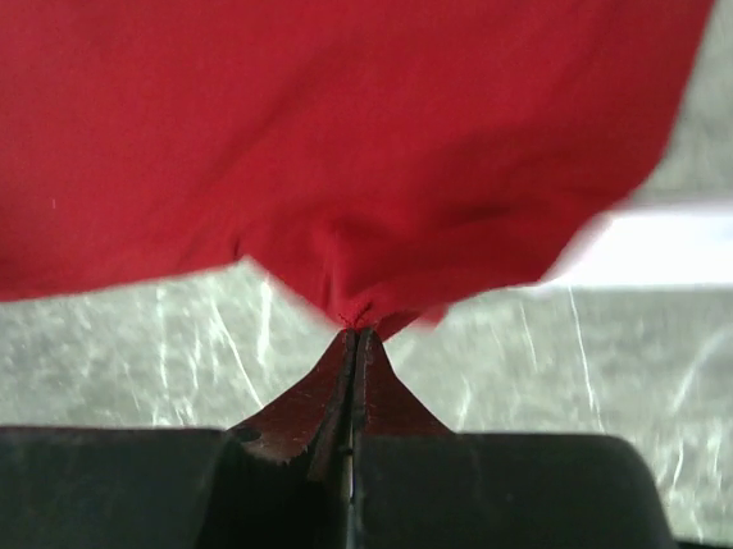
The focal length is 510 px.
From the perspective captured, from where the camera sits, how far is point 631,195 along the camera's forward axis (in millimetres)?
196

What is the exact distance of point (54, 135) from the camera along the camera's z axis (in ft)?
1.01

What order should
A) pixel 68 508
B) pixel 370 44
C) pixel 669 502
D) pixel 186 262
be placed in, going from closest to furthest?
pixel 68 508, pixel 370 44, pixel 669 502, pixel 186 262

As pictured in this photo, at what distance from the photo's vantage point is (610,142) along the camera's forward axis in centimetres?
19.2

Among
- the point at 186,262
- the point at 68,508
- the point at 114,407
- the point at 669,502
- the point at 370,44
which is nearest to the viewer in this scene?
the point at 68,508

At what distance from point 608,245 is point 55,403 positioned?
18.11 inches

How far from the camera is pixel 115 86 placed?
0.908 feet

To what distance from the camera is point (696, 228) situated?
17.7cm

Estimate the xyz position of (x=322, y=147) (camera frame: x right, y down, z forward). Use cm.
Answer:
(-2.1, -6.1, 24.4)

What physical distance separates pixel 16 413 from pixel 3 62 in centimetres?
33.7

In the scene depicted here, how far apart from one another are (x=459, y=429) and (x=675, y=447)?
0.10 metres

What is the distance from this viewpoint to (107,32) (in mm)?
265

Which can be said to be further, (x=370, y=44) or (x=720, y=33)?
(x=370, y=44)

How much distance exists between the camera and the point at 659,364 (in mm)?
219

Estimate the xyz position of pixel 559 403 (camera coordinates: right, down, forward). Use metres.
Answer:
(0.096, 0.064, 0.247)

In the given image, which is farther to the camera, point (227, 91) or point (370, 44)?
point (227, 91)

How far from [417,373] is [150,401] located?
22.6 centimetres

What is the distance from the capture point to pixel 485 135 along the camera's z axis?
0.21 metres

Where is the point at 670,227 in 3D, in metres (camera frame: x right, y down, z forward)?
(0.111, -0.017, 0.181)

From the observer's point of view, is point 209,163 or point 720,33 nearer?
point 720,33

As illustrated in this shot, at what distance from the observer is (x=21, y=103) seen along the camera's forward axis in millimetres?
308

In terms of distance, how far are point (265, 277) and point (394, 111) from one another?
12.1 centimetres

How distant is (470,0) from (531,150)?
0.201 ft
